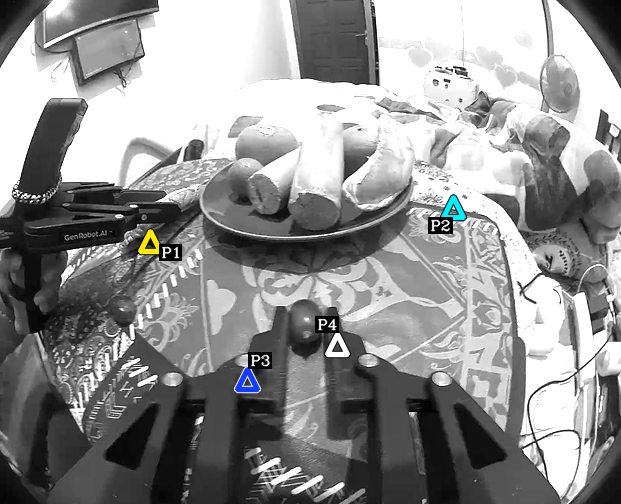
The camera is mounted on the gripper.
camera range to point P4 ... 8.9 centimetres
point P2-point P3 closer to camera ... point P3
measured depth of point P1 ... 20.1 centimetres
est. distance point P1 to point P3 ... 19.4 centimetres
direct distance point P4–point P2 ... 17.3 centimetres
